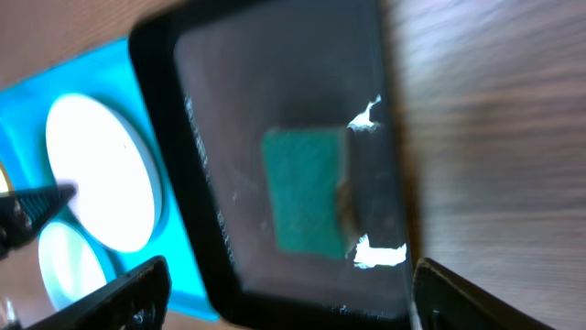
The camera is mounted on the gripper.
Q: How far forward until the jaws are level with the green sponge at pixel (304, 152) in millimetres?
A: 138
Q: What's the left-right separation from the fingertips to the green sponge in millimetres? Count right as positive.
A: +10
